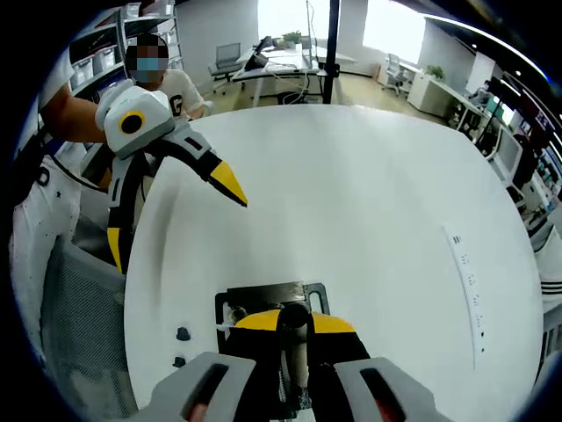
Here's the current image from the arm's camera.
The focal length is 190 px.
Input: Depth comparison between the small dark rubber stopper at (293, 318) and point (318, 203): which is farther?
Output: Point (318, 203)
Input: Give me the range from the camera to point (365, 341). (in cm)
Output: About 18.0 cm
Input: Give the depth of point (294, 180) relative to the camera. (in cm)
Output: About 31.2 cm
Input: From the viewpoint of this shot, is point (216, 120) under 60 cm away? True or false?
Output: True
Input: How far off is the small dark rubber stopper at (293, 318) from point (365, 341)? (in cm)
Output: About 14.0 cm
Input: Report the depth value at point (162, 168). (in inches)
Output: About 13.7 in
